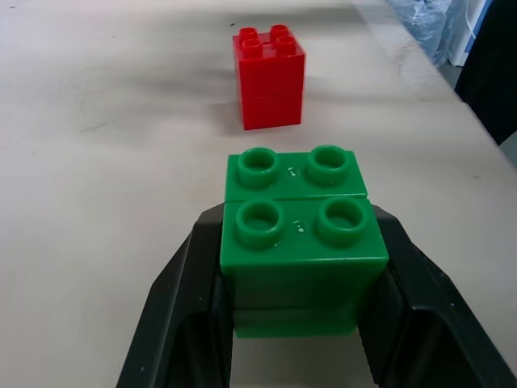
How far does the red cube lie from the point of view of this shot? Somewhere near 15 centimetres.
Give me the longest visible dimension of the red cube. Maybe 5 centimetres.
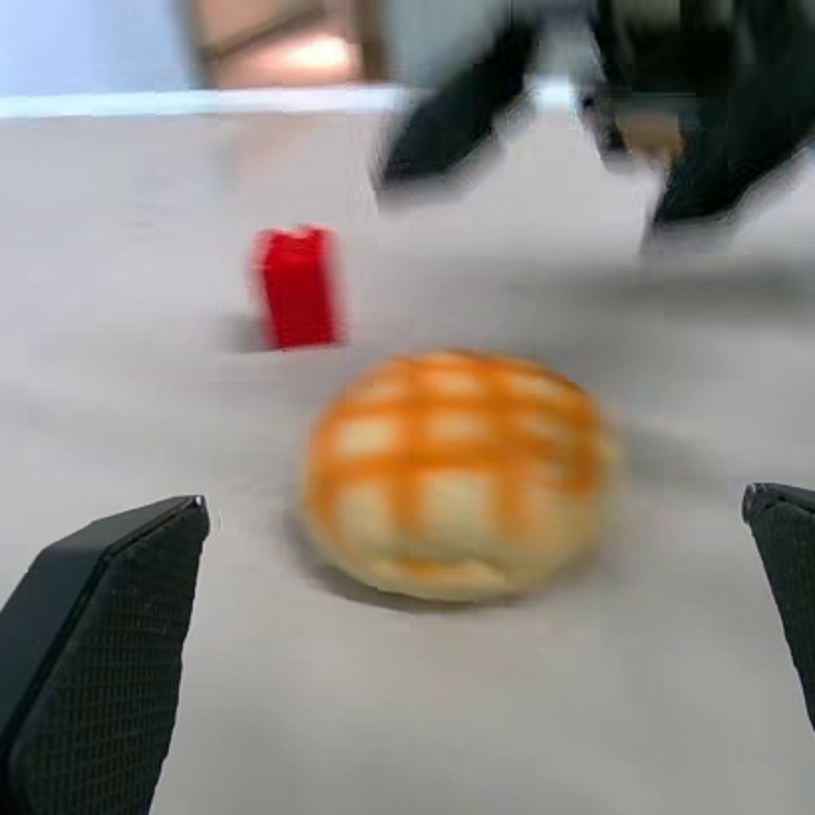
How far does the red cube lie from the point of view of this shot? Somewhere near 30 centimetres.
